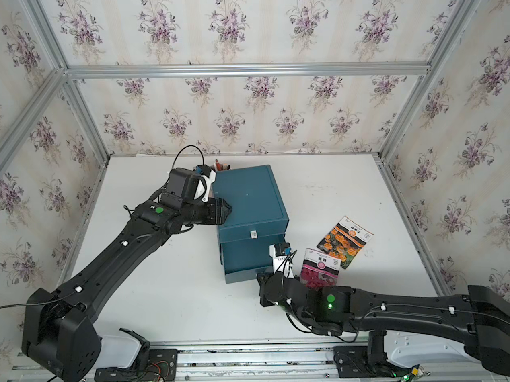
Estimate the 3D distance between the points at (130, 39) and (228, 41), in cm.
30.2
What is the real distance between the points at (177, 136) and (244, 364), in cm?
82.6
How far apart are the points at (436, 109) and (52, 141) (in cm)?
125.1
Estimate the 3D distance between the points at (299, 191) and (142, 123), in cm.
65.6
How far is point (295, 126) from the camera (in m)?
1.18
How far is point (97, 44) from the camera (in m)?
0.91
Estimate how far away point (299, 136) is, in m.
1.21
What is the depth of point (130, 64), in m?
0.96
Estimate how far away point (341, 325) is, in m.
0.54
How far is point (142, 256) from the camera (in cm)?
52.1
